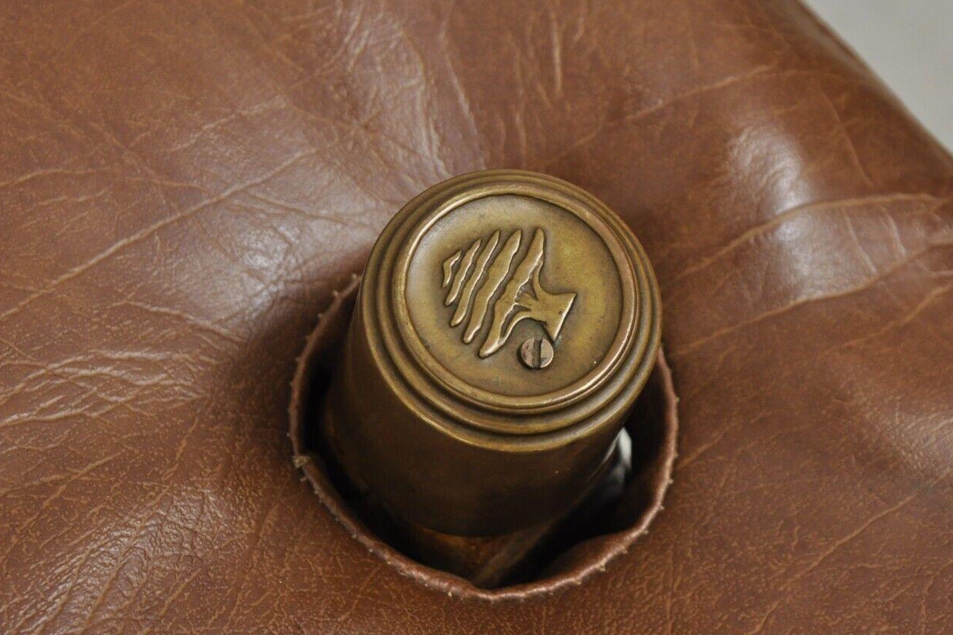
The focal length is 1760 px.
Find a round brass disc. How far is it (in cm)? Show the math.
Pixel: (515, 294)
Opposite edges: (396, 265), (635, 323)
Apparent size = √((635 - 396)² + (323 - 265)²) = 246 px
True size ≈ 3.2 cm
Depth = focal length · true size / apparent size = 1760 · 3.2 / 246 = 22.9 cm
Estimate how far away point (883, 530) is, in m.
0.26
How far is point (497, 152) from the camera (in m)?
0.28
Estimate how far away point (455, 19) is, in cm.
27.7
